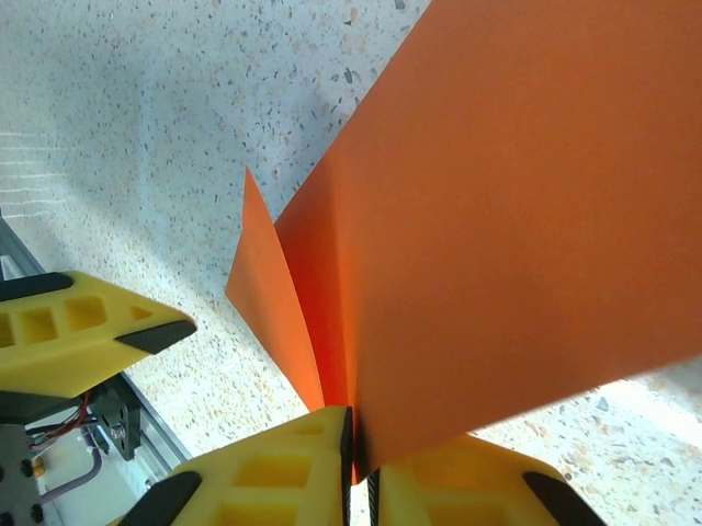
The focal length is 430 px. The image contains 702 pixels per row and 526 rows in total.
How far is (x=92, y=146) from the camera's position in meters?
0.296

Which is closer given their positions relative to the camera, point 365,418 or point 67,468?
point 365,418

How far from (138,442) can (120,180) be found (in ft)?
0.722

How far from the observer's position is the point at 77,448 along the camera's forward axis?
43.6cm

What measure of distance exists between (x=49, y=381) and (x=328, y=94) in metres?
0.131

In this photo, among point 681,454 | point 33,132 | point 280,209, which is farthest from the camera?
point 33,132

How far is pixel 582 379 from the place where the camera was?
0.063 m

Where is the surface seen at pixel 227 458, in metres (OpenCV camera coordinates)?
(-0.020, 0.030, 0.067)

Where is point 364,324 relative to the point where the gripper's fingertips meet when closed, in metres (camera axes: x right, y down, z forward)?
(0.002, -0.021, 0.010)

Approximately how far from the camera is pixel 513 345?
7.1cm

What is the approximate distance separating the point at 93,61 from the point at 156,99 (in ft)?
0.270

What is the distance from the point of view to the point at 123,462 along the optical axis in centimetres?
39.7

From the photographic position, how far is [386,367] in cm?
9.3

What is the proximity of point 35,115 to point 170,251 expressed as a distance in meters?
0.237

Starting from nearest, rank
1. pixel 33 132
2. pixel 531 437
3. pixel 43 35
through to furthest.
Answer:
pixel 531 437
pixel 43 35
pixel 33 132

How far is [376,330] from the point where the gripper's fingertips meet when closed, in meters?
0.021

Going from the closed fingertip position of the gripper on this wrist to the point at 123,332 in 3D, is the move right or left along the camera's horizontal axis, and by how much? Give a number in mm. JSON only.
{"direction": "left", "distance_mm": 70}

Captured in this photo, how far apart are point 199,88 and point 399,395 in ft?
0.577

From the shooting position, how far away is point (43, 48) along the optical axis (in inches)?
12.61

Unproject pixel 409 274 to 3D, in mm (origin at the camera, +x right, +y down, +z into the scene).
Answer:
(12, 2, 94)

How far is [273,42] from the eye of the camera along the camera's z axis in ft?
0.528

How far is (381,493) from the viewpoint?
0.201 ft

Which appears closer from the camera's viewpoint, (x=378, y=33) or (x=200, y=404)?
(x=378, y=33)

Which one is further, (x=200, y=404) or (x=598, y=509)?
(x=200, y=404)

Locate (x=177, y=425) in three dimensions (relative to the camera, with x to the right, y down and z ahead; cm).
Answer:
(-12.2, 11.0, 29.7)

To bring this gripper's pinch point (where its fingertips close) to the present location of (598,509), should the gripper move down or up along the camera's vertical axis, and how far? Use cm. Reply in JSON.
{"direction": "down", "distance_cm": 3.2}

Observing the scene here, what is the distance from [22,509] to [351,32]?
0.192 m
